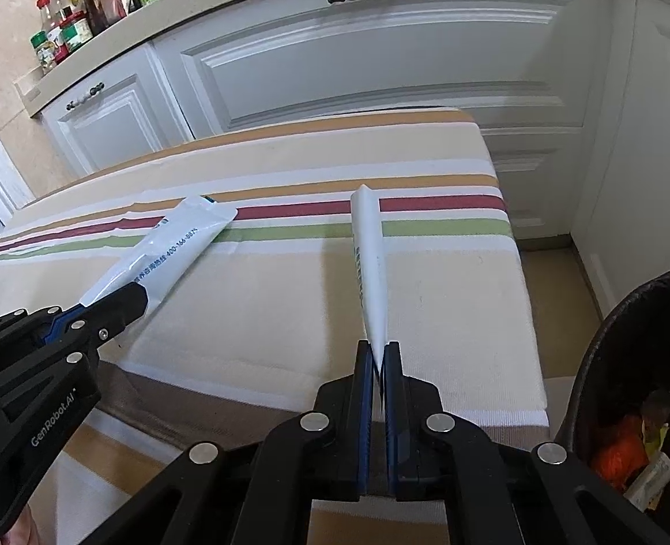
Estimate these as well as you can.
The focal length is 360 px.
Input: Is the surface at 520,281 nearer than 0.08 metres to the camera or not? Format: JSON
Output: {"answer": false}
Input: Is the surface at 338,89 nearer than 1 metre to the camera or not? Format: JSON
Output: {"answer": true}
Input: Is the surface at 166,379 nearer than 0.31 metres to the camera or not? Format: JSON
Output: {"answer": true}
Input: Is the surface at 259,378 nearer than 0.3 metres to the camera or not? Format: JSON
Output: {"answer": true}
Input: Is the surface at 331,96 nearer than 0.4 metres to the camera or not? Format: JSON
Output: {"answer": false}
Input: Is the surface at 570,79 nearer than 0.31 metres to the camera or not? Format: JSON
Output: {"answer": false}
